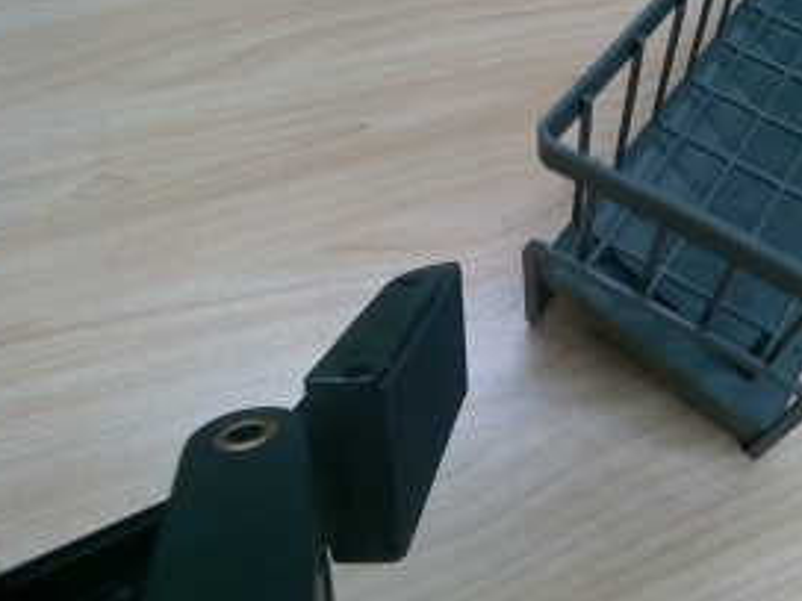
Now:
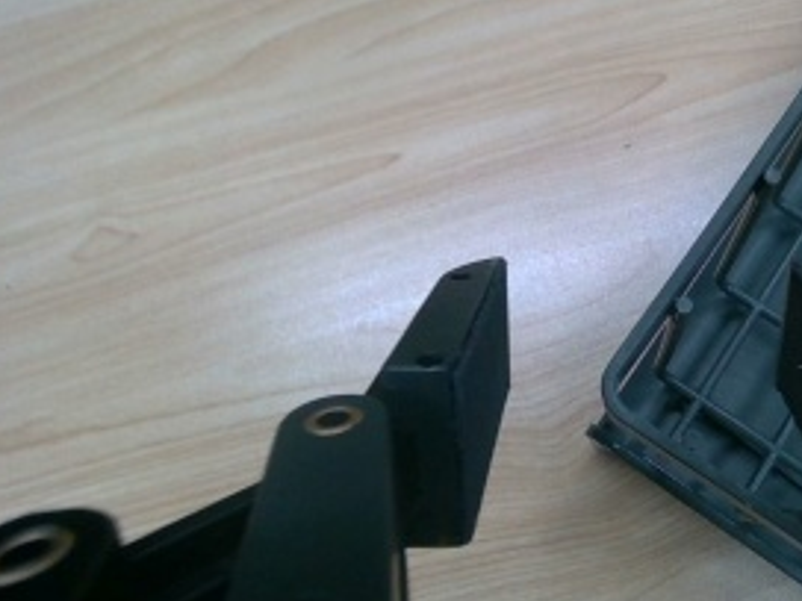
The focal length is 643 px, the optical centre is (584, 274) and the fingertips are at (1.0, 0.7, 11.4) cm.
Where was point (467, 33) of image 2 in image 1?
[422, 45]
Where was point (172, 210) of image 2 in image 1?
[168, 162]
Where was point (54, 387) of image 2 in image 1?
[51, 293]
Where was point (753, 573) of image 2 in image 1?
[661, 410]
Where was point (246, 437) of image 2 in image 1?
[229, 327]
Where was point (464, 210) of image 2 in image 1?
[420, 164]
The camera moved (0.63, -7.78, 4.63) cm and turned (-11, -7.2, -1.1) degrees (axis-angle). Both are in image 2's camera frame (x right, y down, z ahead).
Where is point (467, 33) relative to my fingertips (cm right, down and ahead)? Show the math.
Same point in image 1: (422, 45)
Lens distortion: small
Corrected for the turn = (422, 45) rotated by (11, 7.2, 1.1) degrees = (501, -101)
Shift in y = -101 - 33 = -134 px
Pixels from centre = -101 - 274 = -375 px
Depth = (focal length · move down - pixels from centre · move ahead) / shift = (643 · (-7.78) - (-375) · 4.63) / (-134) = (-5002.54 - (-1736.25)) / (-134) = -3266.29 / (-134) = 24.4 cm
Right of the camera = (x - centre x) · depth / focal length = (467 - 584) · 24.4 / 643 = -4.4 cm
Down from the camera = (y - centre y) · depth / focal length = (33 - 274) · 24.4 / 643 = -9.1 cm
Offset = (right, down, depth) - fingertips = (-4.4, -9.1, 24.4) - (1.0, 0.7, 11.4) = (-5.4, -9.8, 13.0) cm
Between the fingers? no
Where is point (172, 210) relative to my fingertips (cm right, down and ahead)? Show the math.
Same point in image 1: (168, 162)
Lens distortion: small
Corrected for the turn = (168, 162) rotated by (11, 7.2, 1.1) degrees = (260, 34)
Shift in y = 34 - 210 = -176 px
Pixels from centre = 34 - 274 = -240 px
Depth = (focal length · move down - pixels from centre · move ahead) / shift = (643 · (-7.78) - (-240) · 4.63) / (-176) = (-5002.54 - (-1111.2)) / (-176) = -3891.34 / (-176) = 22.1 cm
Right of the camera = (x - centre x) · depth / focal length = (172 - 584) · 22.1 / 643 = -14.2 cm
Down from the camera = (y - centre y) · depth / focal length = (210 - 274) · 22.1 / 643 = -2.2 cm
Offset = (right, down, depth) - fingertips = (-14.2, -2.2, 22.1) - (1.0, 0.7, 11.4) = (-15.2, -2.9, 10.7) cm
Between the fingers? no
